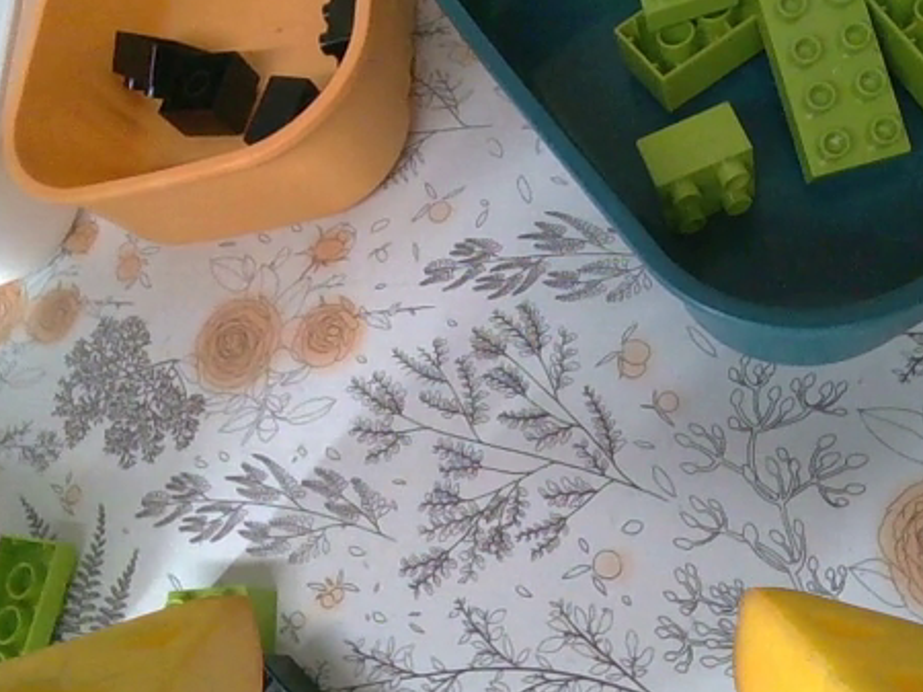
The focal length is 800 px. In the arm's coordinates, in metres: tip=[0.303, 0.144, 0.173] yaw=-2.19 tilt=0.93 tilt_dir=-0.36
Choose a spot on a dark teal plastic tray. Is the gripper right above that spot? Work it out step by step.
Dark teal plastic tray: at (835, 265)
Spot straight below the gripper: (678, 674)
Gap right in the image ≈ 0.064 m
Gap up in the image ≈ 0.117 m
Image right, in the arm's axes = (cos(yaw), sin(yaw)) = (cos(-2.19), sin(-2.19)) = (-0.580, -0.814)
Image up, in the arm's axes = (-sin(yaw), cos(yaw)) = (0.814, -0.580)
Move = gap right × image right + gap up × image up = 0.064 × (-0.580, -0.814) + 0.117 × (0.814, -0.580) = (0.058, -0.120) m
Target = tip + move = (0.303, 0.144) + (0.058, -0.120) = (0.361, 0.024) m
Distance to move = √(0.058² + (-0.120)²) = 0.133 m
Lined up (within 0.02 m)? 0.133 ≥ 0.02, so no
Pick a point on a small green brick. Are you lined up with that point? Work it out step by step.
Small green brick: at (825, 60)
Spot straight below the gripper: (678, 674)
Gap right in the image ≈ 0.072 m
Gap up in the image ≈ 0.178 m
Image right, in the arm's axes = (cos(yaw), sin(yaw)) = (cos(-2.19), sin(-2.19)) = (-0.580, -0.814)
Image up, in the arm's axes = (-sin(yaw), cos(yaw)) = (0.814, -0.580)
Move = gap right × image right + gap up × image up = 0.072 × (-0.580, -0.814) + 0.178 × (0.814, -0.580) = (0.103, -0.162) m
Target = tip + move = (0.303, 0.144) + (0.103, -0.162) = (0.406, -0.018) m
Distance to move = √(0.103² + (-0.162)²) = 0.192 m
Lined up (within 0.02 m)? 0.192 ≥ 0.02, so no
